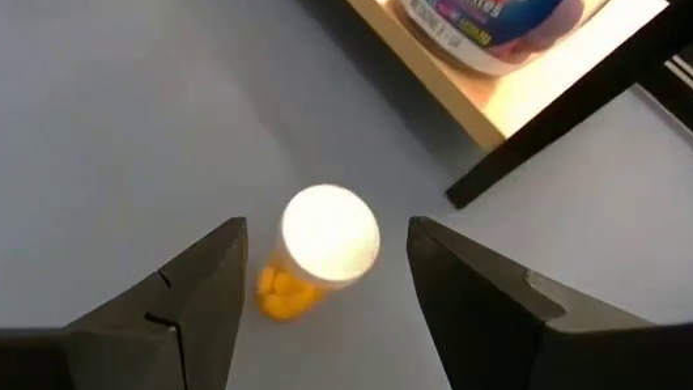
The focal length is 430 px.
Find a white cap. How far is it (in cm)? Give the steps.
Location: (328, 223)
Endpoints: (307, 188), (353, 281)
Size in the image = √((353 - 307)² + (281 - 188)²) = 104 px
Real size ≈ 2.6 cm
Depth = focal length × real size / size in the image = 430 × 2.6 / 104 = 10.8 cm
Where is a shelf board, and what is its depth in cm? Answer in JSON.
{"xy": [490, 104], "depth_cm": 16.8}
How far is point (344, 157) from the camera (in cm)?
19.6
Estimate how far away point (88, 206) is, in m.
0.158
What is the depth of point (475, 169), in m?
0.176
